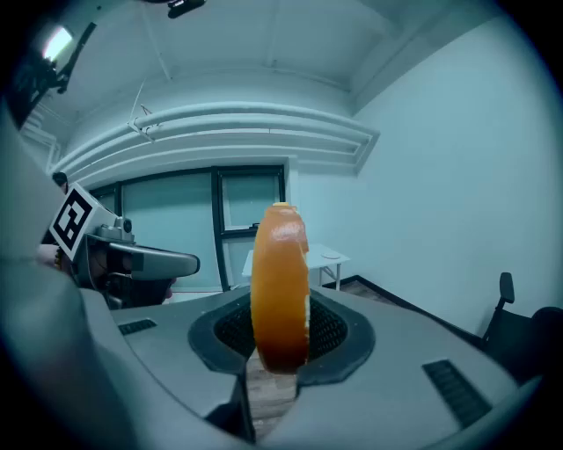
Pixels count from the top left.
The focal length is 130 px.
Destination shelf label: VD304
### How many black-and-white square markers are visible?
Just one

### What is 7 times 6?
It's 42

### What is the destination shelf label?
The destination shelf label is VD304.

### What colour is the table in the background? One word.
White

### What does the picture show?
A gripper holds an orange-brown, elongated object upright in a room with pale walls, ceiling pipes and a white table.

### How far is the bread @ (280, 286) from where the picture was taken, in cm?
6.2 cm

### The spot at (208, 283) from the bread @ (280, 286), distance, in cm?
211.9 cm

